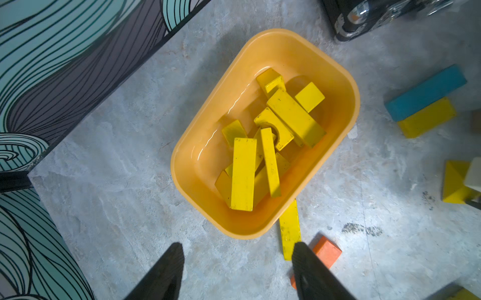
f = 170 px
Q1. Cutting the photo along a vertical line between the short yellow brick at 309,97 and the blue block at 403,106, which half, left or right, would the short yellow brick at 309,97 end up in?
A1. Left

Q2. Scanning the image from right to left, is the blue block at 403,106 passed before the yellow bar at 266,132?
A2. Yes

